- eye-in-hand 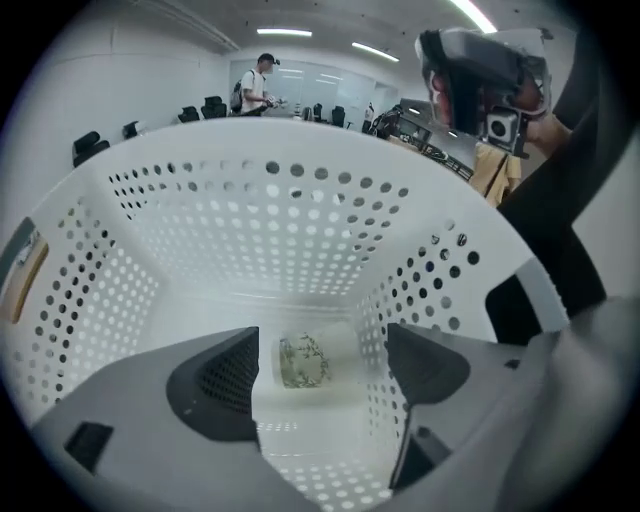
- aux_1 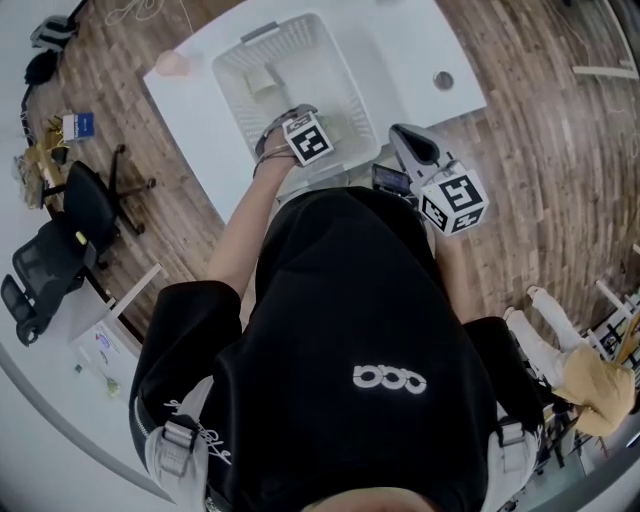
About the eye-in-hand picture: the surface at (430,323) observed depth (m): 0.231
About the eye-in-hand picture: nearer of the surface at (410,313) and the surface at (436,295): surface at (436,295)
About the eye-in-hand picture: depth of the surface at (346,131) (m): 0.156
